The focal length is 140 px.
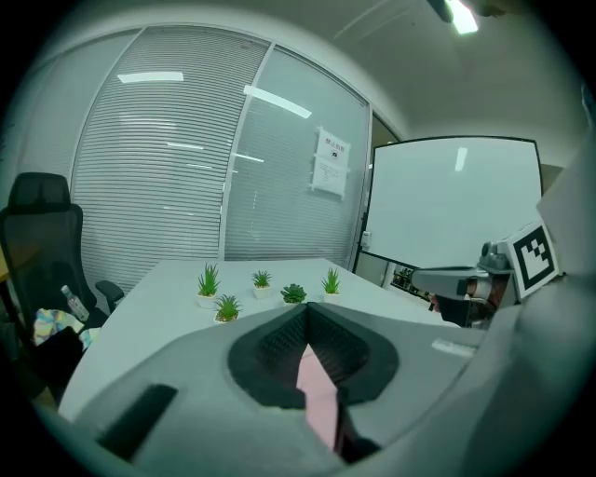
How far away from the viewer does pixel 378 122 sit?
1264 mm

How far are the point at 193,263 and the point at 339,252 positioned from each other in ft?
3.554

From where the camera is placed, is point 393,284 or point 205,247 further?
point 393,284

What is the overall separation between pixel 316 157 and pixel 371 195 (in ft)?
1.710

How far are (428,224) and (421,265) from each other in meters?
0.258

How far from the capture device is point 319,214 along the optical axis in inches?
41.01

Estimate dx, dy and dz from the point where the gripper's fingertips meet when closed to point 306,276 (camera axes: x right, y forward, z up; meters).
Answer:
(0.014, 0.572, -0.149)

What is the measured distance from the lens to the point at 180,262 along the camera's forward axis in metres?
0.560

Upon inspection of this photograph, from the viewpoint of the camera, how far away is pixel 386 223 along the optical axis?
94.4 centimetres

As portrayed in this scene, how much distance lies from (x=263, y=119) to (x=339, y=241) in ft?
3.530

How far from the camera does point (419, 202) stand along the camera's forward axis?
0.749 meters

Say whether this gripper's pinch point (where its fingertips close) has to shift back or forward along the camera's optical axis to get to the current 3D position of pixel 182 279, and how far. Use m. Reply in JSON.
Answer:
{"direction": "forward", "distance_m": 0.324}

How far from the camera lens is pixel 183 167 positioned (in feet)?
1.835

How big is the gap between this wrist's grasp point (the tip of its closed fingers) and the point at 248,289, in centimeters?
45.1

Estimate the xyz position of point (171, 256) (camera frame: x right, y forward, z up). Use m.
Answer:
(-0.716, 0.603, -0.116)

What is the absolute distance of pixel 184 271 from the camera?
0.491 meters

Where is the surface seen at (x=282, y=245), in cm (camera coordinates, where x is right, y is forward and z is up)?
(-13.3, 93.6, -6.7)

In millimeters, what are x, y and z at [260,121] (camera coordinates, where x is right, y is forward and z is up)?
(-256, 696, 692)

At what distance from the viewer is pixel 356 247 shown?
126.1cm

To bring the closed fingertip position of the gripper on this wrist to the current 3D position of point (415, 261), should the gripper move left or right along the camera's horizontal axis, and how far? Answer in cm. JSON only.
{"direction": "right", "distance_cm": 72.9}

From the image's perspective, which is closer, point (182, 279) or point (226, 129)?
point (182, 279)

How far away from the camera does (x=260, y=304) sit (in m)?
0.412

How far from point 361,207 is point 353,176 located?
29.5 centimetres

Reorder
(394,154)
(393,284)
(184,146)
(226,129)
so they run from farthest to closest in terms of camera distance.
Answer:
(393,284), (394,154), (226,129), (184,146)

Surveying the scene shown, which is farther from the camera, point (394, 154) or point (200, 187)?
point (394, 154)

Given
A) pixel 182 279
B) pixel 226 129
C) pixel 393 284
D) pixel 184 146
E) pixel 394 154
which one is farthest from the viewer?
pixel 393 284

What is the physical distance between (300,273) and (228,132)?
0.871 meters
